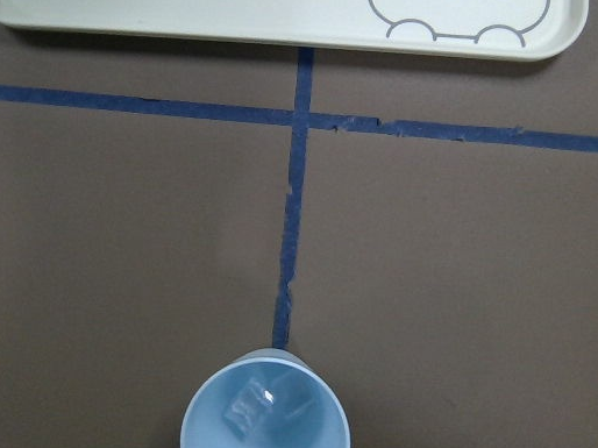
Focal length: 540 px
Q1. Depth to the spot at x=285, y=264, please.
A1. Measured from the camera, the spot at x=285, y=264 is 0.331 metres away.

Q2. what depth is the spot at x=115, y=407 at
A2. From where the picture was taken, the spot at x=115, y=407 is about 0.324 metres away.

Q3. I want to know how far the spot at x=522, y=5 is from the camera.
A3. Relative to the camera, the spot at x=522, y=5 sits at a depth of 0.341 metres.

